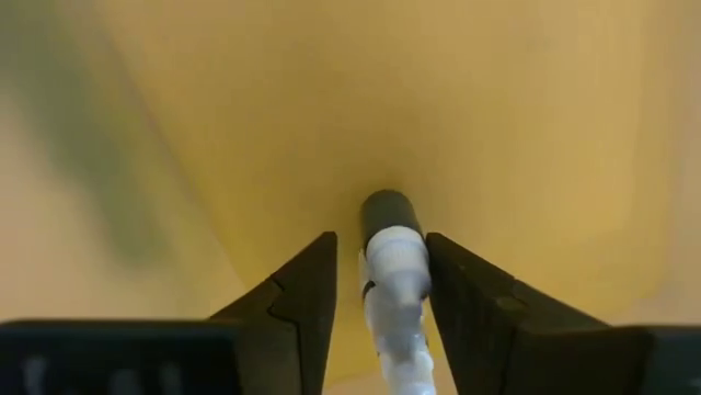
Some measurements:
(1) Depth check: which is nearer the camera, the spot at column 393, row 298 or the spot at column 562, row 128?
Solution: The spot at column 393, row 298, I think.
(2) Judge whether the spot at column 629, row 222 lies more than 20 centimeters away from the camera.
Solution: No.
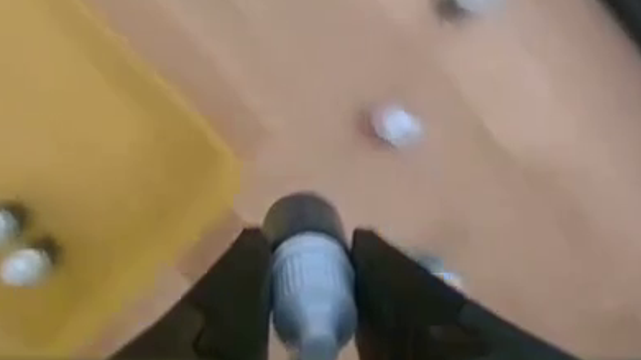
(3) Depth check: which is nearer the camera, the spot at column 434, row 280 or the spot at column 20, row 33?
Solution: The spot at column 434, row 280, I think.
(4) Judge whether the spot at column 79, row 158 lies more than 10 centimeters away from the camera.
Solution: Yes.
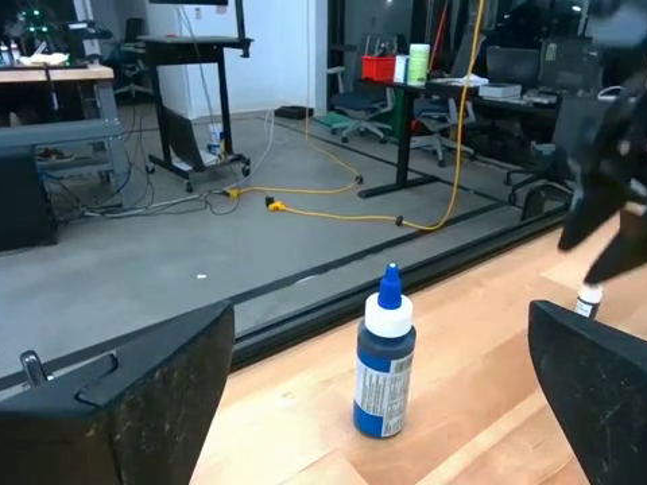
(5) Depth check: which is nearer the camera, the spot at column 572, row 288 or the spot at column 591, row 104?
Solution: The spot at column 591, row 104, I think.
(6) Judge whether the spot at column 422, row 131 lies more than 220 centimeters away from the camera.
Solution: Yes.
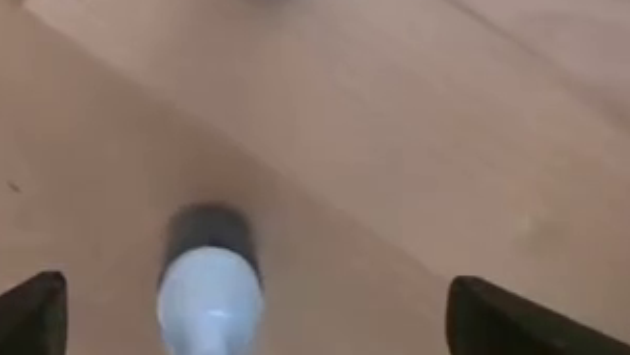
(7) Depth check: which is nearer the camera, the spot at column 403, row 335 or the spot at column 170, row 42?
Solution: The spot at column 170, row 42, I think.
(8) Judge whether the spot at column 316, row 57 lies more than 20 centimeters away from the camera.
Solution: No.
